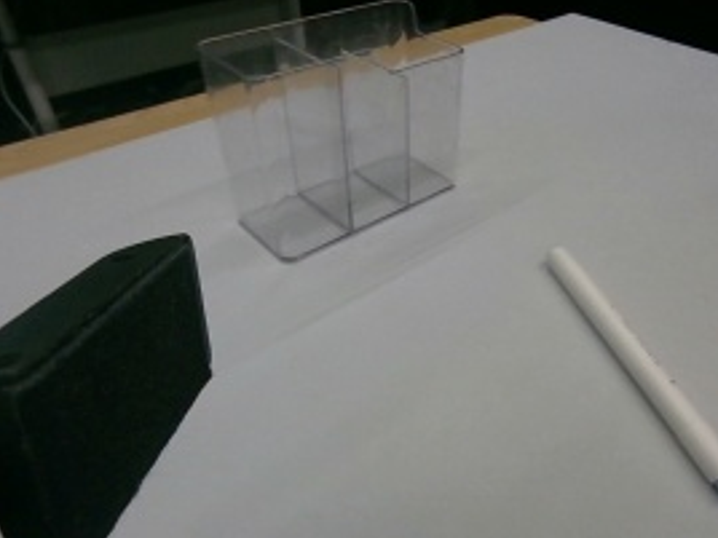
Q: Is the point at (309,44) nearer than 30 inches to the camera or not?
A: Yes
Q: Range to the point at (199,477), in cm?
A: 22.4 centimeters or so.
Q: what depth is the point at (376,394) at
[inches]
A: Its depth is about 9.7 inches.
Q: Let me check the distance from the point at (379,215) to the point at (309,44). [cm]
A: I'd say 10.0 centimeters.
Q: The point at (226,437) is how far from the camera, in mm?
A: 237 millimeters from the camera.
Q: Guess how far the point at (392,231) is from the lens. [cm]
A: Approximately 34.2 centimeters.
